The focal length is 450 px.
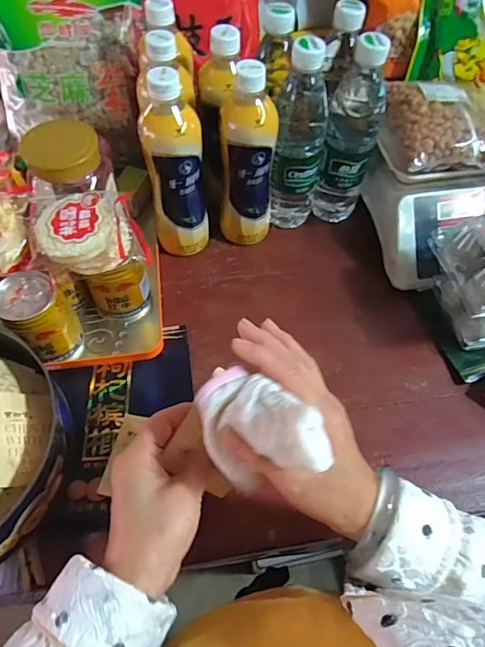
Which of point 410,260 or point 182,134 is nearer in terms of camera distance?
point 182,134

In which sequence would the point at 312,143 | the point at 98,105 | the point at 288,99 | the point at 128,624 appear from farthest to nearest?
the point at 98,105 → the point at 312,143 → the point at 288,99 → the point at 128,624

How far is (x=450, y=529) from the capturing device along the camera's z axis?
27.3cm

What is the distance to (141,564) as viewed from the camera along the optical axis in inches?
10.33

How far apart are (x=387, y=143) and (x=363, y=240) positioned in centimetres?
11.2

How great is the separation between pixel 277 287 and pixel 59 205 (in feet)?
0.828

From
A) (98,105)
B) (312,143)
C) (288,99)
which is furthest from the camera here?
(98,105)

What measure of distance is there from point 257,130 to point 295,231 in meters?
0.163

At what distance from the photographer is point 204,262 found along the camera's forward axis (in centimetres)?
55.9

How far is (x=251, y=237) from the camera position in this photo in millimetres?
557

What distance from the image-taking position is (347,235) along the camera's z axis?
0.572 meters

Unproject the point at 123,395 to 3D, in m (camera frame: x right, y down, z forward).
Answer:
(-0.122, 0.073, 0.465)

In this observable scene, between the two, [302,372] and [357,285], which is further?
[357,285]

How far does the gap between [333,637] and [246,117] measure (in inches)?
16.51

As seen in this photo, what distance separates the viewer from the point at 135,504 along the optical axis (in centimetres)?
28.1

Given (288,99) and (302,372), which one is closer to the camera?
(302,372)

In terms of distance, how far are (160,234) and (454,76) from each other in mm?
403

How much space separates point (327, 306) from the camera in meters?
0.535

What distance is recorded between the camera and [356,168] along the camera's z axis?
20.45 inches

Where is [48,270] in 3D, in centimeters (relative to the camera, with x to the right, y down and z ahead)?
(-18.0, -4.9, 42.9)

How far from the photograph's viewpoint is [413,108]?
493mm

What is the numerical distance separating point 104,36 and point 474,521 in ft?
1.982

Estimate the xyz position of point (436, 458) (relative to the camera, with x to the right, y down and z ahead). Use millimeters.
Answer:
(192, 133, 439)
